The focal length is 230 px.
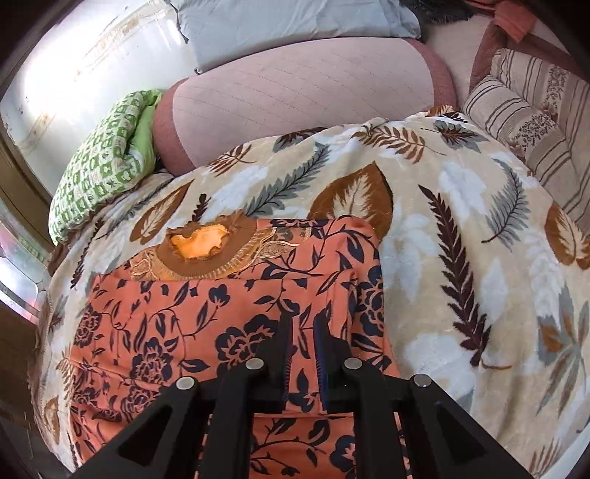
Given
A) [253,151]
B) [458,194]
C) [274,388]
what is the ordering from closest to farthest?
[274,388]
[458,194]
[253,151]

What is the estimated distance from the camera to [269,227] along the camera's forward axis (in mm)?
275

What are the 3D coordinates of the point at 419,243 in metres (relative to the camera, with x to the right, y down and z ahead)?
(0.131, -0.017, 0.221)

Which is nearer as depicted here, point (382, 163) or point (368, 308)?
point (368, 308)

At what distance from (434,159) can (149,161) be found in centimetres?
60.3

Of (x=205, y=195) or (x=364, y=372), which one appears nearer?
(x=364, y=372)

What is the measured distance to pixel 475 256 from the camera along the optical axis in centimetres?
18.9

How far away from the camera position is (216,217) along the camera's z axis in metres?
0.308

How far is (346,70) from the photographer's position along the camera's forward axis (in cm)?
35.7

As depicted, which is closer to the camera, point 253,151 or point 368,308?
point 368,308

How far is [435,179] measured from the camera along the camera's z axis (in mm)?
263

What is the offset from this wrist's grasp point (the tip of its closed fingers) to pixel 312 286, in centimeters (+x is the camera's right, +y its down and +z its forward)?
(1.2, -1.2, 8.0)

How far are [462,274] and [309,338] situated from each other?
0.170m

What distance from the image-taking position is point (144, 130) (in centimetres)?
42.4

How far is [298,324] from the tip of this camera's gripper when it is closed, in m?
0.066

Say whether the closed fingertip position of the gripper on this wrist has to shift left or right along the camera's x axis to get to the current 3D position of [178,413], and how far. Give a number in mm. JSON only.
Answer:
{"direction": "left", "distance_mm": 38}

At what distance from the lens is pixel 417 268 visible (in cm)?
20.5

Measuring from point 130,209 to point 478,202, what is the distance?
2.180 feet

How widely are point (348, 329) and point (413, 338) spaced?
0.060m

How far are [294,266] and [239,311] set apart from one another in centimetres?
7.1

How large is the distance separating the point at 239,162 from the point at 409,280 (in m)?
0.364

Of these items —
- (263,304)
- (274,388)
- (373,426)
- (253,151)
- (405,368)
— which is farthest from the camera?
(253,151)

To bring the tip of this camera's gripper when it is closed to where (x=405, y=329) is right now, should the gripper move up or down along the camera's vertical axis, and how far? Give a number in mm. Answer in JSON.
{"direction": "down", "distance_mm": 24}

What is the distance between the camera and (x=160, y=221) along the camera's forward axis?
14.22 inches

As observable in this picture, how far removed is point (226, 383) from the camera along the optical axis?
0.215 feet

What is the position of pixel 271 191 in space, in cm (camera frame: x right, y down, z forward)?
(-4.0, -10.2, 32.6)

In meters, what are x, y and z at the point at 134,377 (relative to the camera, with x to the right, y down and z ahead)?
(-0.188, 0.134, 0.181)
